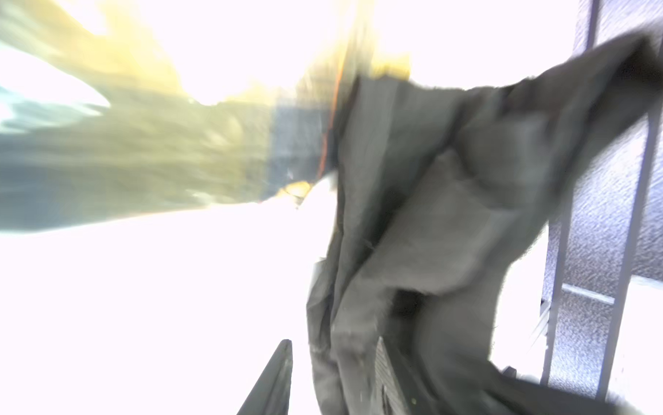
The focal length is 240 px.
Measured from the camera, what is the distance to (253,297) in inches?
5.00

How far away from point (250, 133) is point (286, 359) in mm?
90

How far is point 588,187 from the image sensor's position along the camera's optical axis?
45.1 cm

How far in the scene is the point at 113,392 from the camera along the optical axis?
97 millimetres

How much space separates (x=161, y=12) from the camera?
0.091 m

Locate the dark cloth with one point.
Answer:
(431, 182)

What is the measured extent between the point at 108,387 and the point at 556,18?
21.93 inches

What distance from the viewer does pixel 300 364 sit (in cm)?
15.0

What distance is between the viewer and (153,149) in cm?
9.5

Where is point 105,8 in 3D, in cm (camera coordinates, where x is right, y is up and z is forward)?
(-7.5, 6.2, 8.2)

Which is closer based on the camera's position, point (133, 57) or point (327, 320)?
point (133, 57)

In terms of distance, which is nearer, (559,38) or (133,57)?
(133,57)

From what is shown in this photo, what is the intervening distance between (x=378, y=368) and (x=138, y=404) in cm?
10.2

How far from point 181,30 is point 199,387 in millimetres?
146

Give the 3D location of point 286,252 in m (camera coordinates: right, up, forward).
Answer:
(-0.025, -0.023, 0.135)

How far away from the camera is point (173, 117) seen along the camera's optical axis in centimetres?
9.7

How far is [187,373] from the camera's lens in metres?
0.112

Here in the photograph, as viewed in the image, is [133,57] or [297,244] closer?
[133,57]
